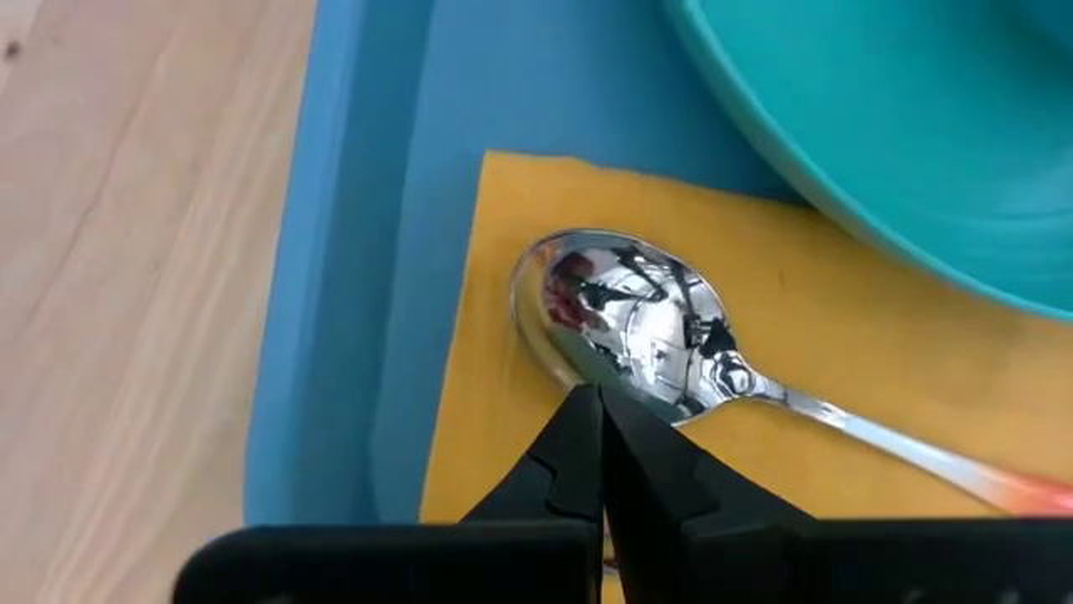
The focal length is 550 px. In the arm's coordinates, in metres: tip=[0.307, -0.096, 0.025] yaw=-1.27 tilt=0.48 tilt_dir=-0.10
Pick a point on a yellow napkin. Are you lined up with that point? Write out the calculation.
Yellow napkin: at (926, 358)
Going straight down, the gripper lands at: (565, 395)
Offset right in the picture ≈ 0.097 m
Offset up in the picture ≈ 0.008 m
Picture right, in the arm's axes = (cos(yaw), sin(yaw)) = (cos(-1.27), sin(-1.27)) = (0.296, -0.955)
Picture up, in the arm's axes = (-sin(yaw), cos(yaw)) = (0.955, 0.296)
Move = offset right × picture right + offset up × picture up = 0.097 × (0.296, -0.955) + 0.008 × (0.955, 0.296) = (0.036, -0.090) m
Target = tip + move = (0.307, -0.096) + (0.036, -0.090) = (0.343, -0.186) m
Distance to move = √(0.036² + (-0.090)²) = 0.097 m
Lined up (within 0.02 m)? 0.097 ≥ 0.02, so no
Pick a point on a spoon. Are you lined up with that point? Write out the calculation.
Spoon: at (621, 312)
Going straight down, the gripper lands at: (565, 395)
Offset right in the picture ≈ 0.009 m
Offset up in the picture ≈ 0.019 m
Picture right, in the arm's axes = (cos(yaw), sin(yaw)) = (cos(-1.27), sin(-1.27)) = (0.296, -0.955)
Picture up, in the arm's axes = (-sin(yaw), cos(yaw)) = (0.955, 0.296)
Move = offset right × picture right + offset up × picture up = 0.009 × (0.296, -0.955) + 0.019 × (0.955, 0.296) = (0.021, -0.003) m
Target = tip + move = (0.307, -0.096) + (0.021, -0.003) = (0.328, -0.099) m
Distance to move = √(0.021² + (-0.003)²) = 0.021 m
Lined up (within 0.02 m)? 0.021 ≥ 0.02, so no
